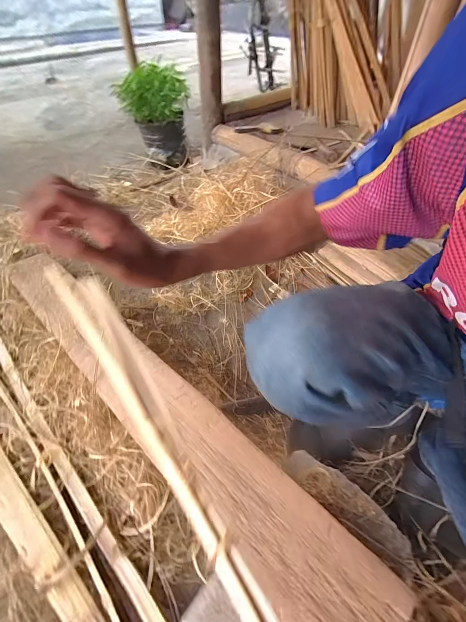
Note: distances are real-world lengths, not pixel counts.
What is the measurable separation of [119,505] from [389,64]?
5.624 ft

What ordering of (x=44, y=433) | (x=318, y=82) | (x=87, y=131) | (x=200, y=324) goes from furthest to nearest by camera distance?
1. (x=87, y=131)
2. (x=318, y=82)
3. (x=200, y=324)
4. (x=44, y=433)

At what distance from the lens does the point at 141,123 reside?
123.2 cm

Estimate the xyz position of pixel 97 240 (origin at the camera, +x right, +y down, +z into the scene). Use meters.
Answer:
(-0.120, -0.063, 0.245)

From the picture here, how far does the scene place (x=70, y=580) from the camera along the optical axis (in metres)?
0.397

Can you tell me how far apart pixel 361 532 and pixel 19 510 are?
54.7cm

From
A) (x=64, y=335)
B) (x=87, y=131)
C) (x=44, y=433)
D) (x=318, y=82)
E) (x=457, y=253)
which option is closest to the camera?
(x=457, y=253)

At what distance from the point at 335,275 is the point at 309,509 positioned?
60.8cm

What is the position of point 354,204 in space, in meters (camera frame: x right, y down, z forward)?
(0.121, -0.105, 0.274)

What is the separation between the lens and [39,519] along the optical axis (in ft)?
1.508

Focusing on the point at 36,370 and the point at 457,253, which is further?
the point at 36,370

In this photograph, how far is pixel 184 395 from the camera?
0.498m

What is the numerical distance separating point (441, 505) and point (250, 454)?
30.4 cm

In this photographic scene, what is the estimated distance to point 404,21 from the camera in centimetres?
101.8

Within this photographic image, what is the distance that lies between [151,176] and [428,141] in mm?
1364

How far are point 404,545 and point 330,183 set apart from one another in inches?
19.47

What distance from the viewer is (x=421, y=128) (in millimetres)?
189

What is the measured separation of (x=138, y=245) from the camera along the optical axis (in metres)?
0.272

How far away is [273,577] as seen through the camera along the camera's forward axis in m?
0.329

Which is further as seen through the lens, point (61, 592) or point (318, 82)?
point (318, 82)

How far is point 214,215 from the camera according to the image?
89.4 centimetres

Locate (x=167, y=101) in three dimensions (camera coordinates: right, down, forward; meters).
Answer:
(-0.284, -0.911, 1.206)
